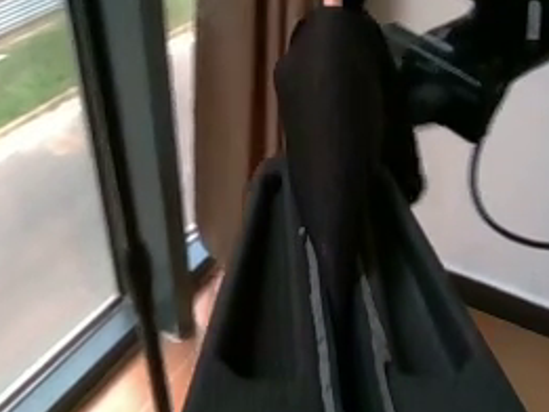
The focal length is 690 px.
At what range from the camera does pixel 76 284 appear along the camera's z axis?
147.0 centimetres

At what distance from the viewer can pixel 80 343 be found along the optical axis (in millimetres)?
1556

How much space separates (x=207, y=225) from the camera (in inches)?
61.16

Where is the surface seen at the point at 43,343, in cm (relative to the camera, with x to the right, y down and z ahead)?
(-48.9, 29.1, 143.4)

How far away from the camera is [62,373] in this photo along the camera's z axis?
4.918 ft

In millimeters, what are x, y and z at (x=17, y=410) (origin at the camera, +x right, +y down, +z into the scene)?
(-537, 429, 1416)

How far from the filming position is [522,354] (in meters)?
1.64

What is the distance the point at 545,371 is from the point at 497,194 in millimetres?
456

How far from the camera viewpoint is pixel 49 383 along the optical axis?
1.47 metres

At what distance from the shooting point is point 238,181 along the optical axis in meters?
1.42

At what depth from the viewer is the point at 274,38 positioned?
122.2cm

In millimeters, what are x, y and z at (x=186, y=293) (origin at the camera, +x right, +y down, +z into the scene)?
(-206, 203, 1588)

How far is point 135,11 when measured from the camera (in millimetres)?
983
